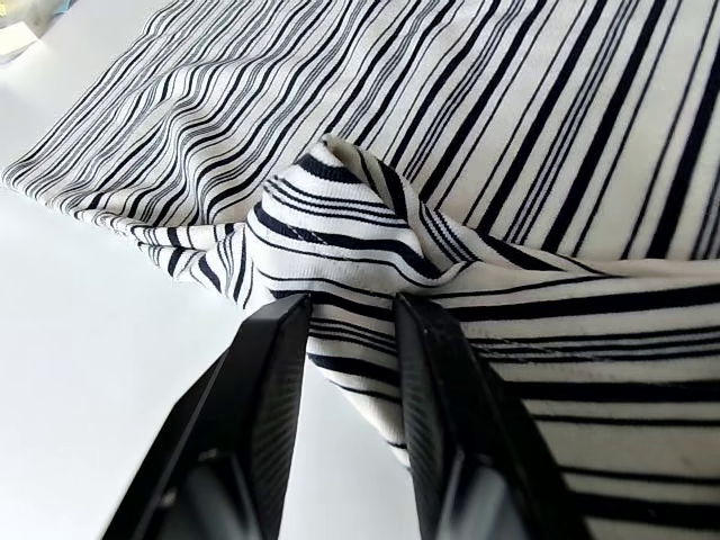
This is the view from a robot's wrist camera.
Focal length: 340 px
**Check if pixel (72,349) is closer to camera than pixel (635,173).
A) No
B) Yes**
A

**What is the range offset of pixel (227,242) behind pixel (402,203)? Roughly is fine.**
3 cm.

**What's the 3D distance pixel (437,171) to pixel (402,203)?
A) 2 cm
B) 4 cm
C) 1 cm**
B

**Measure pixel (558,223) to pixel (513,116), straight line.
A) 8 cm
B) 5 cm
C) 2 cm
D) 3 cm**
B

**Roughly how far is pixel (72,349) from pixel (227,242) in the actual scene?
A) 10 cm
B) 6 cm**
A

**How far off is pixel (437,171) from whoever took this picture?
A) 13 cm
B) 8 cm**
A

